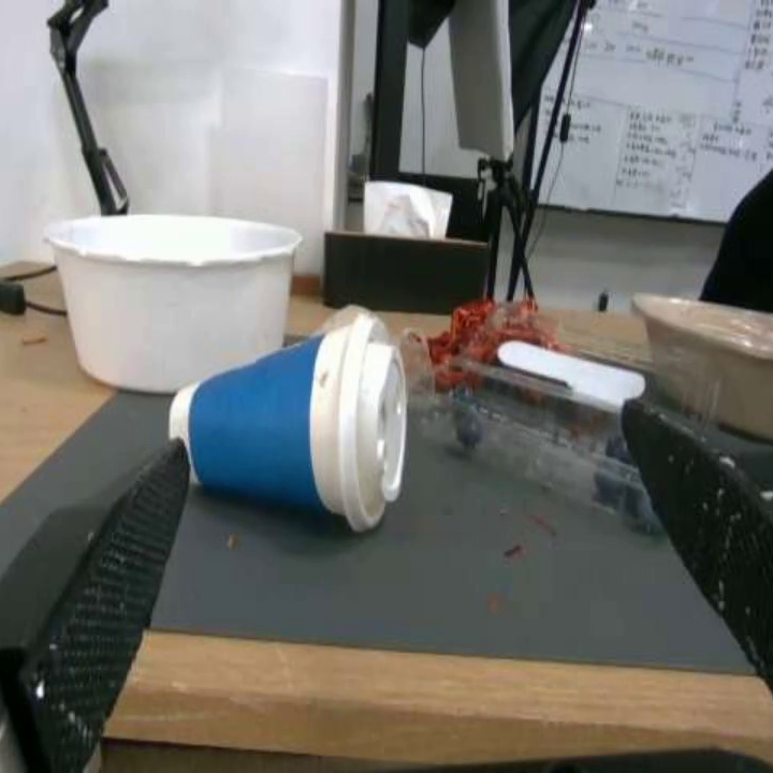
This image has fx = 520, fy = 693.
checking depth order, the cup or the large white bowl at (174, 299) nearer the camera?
The cup
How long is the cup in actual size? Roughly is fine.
Approx. 119 mm
